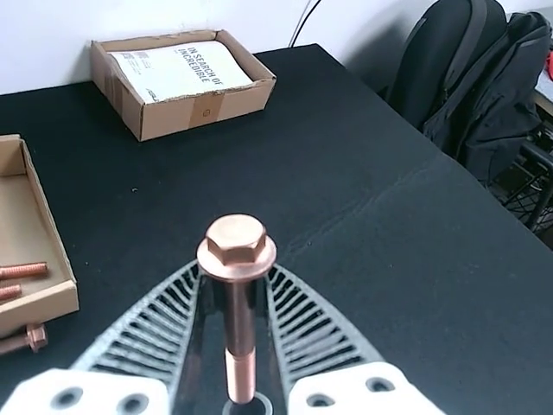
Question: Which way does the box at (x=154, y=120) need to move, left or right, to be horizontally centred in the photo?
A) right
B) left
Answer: A)

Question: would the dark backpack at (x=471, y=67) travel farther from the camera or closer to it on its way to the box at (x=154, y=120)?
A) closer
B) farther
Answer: A)

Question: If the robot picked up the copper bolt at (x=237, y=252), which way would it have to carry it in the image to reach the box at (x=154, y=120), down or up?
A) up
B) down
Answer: A)

